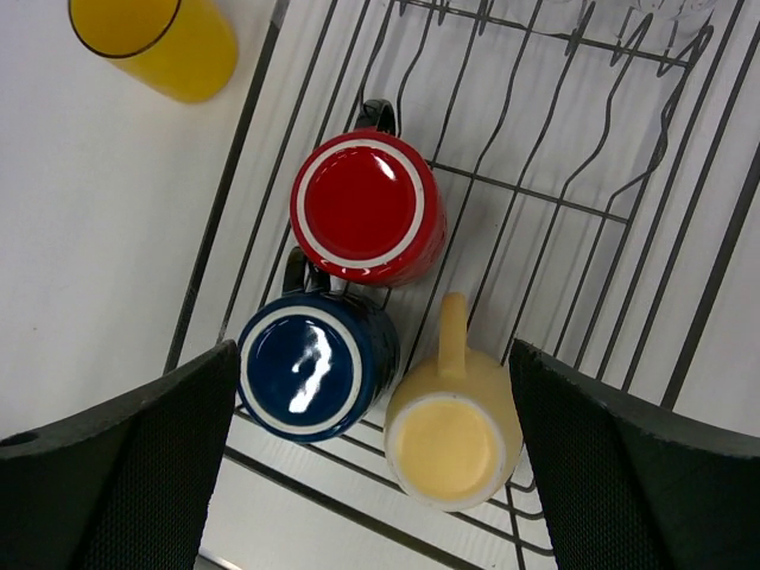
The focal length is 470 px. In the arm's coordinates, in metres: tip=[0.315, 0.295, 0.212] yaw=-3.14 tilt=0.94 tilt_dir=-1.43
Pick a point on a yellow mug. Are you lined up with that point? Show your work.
Yellow mug: pixel (453, 426)
Spot straight below the gripper: (424, 329)
Gap right in the picture ≈ 0.023 m
Gap up in the picture ≈ -0.041 m
Picture right, in the arm's axes = (cos(yaw), sin(yaw)) = (cos(-3.14), sin(-3.14)) = (-1.000, -0.002)
Picture up, in the arm's axes = (-sin(yaw), cos(yaw)) = (0.002, -1.000)
Move = gap right * picture right + gap up * picture up = 0.023 * (-1.000, -0.002) + (-0.041) * (0.002, -1.000) = (-0.023, 0.041) m
New position = tip + move = (0.315, 0.295) + (-0.023, 0.041) = (0.292, 0.336) m
Length of the move = sqrt((-0.023)^2 + 0.041^2) = 0.047 m
Lined up (within 0.02 m)? 0.047 >= 0.02, so no
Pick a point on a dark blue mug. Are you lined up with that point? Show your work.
Dark blue mug: pixel (321, 350)
Spot straight below the gripper: (424, 329)
Gap right in the picture ≈ -0.047 m
Gap up in the picture ≈ -0.008 m
Picture right, in the arm's axes = (cos(yaw), sin(yaw)) = (cos(-3.14), sin(-3.14)) = (-1.000, -0.002)
Picture up, in the arm's axes = (-sin(yaw), cos(yaw)) = (0.002, -1.000)
Move = gap right * picture right + gap up * picture up = -0.047 * (-1.000, -0.002) + (-0.008) * (0.002, -1.000) = (0.047, 0.008) m
New position = tip + move = (0.315, 0.295) + (0.047, 0.008) = (0.362, 0.303) m
Length of the move = sqrt(0.047^2 + 0.008^2) = 0.048 m
Lined up (within 0.02 m)? 0.048 >= 0.02, so no
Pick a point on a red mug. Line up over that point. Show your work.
Red mug: pixel (368, 213)
Spot straight below the gripper: (424, 329)
Gap right in the picture ≈ -0.020 m
Gap up in the picture ≈ 0.065 m
Picture right, in the arm's axes = (cos(yaw), sin(yaw)) = (cos(-3.14), sin(-3.14)) = (-1.000, -0.002)
Picture up, in the arm's axes = (-sin(yaw), cos(yaw)) = (0.002, -1.000)
Move = gap right * picture right + gap up * picture up = -0.020 * (-1.000, -0.002) + 0.065 * (0.002, -1.000) = (0.020, -0.065) m
New position = tip + move = (0.315, 0.295) + (0.020, -0.065) = (0.335, 0.230) m
Length of the move = sqrt(0.020^2 + (-0.065)^2) = 0.068 m
Lined up before the move (within 0.02 m)? 0.068 >= 0.02, so no
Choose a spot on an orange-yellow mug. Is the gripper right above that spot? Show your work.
Orange-yellow mug: pixel (175, 44)
Spot straight below the gripper: (424, 329)
Gap right in the picture ≈ -0.162 m
Gap up in the picture ≈ 0.197 m
Picture right, in the arm's axes = (cos(yaw), sin(yaw)) = (cos(-3.14), sin(-3.14)) = (-1.000, -0.002)
Picture up, in the arm's axes = (-sin(yaw), cos(yaw)) = (0.002, -1.000)
Move = gap right * picture right + gap up * picture up = -0.162 * (-1.000, -0.002) + 0.197 * (0.002, -1.000) = (0.162, -0.197) m
New position = tip + move = (0.315, 0.295) + (0.162, -0.197) = (0.477, 0.098) m
Length of the move = sqrt(0.162^2 + (-0.197)^2) = 0.255 m
Lined up (within 0.02 m)? 0.255 >= 0.02, so no
